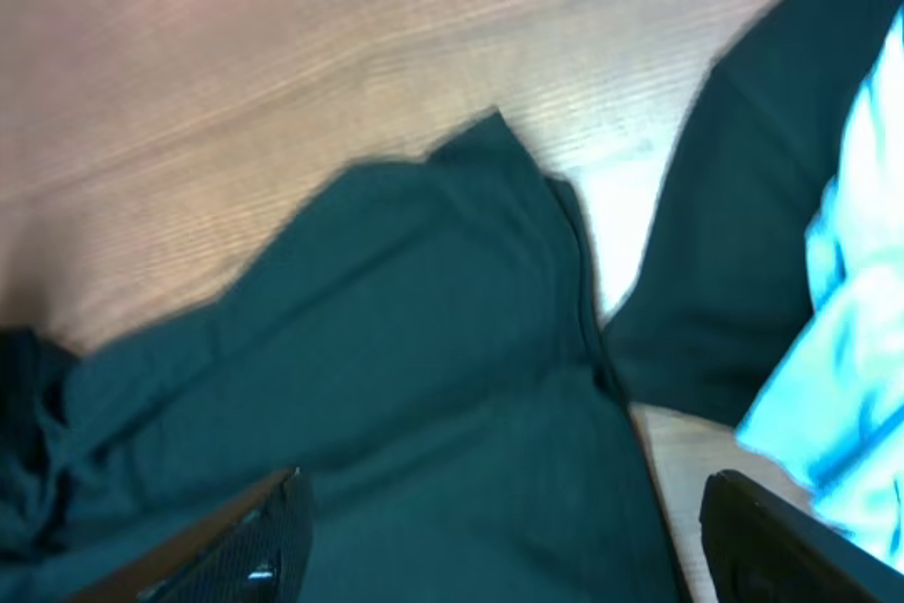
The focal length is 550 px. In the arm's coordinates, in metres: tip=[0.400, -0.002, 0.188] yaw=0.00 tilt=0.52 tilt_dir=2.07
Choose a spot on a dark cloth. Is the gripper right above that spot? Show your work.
Dark cloth: pixel (708, 320)
Where the gripper would land: (607, 377)
Gap right in the image ≈ 0.050 m
Gap up in the image ≈ 0.029 m
Image right, in the arm's axes = (cos(yaw), sin(yaw)) = (cos(0.00), sin(0.00)) = (1.000, 0.000)
Image up, in the arm's axes = (-sin(yaw), cos(yaw)) = (0.000, 1.000)
Move = gap right * image right + gap up * image up = 0.050 * (1.000, 0.000) + 0.029 * (0.000, 1.000) = (0.050, 0.029) m
Goal = tip + move = (0.400, -0.002) + (0.050, 0.029) = (0.450, 0.027) m
Distance to move = sqrt(0.050^2 + 0.029^2) = 0.058 m
Lined up (within 0.02 m)? 0.058 >= 0.02, so no
